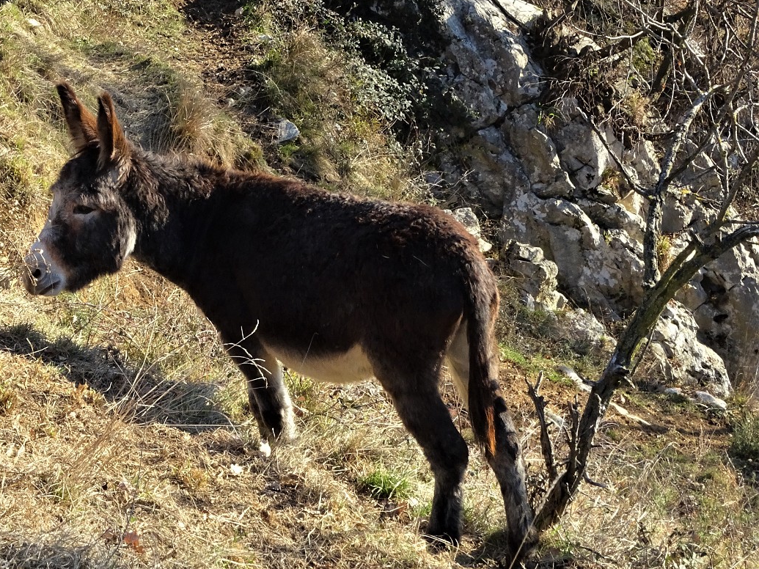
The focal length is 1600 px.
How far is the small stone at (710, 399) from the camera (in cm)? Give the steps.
Opposite edges: (694, 394), (727, 407)
Actual span ~ 43.0 cm
Span in the image = sqrt((727 - 694)**2 + (407 - 394)**2) = 35 px
Distance = focal length * actual span / span in the image = 1600 * 43.0 / 35 = 1965.7 cm
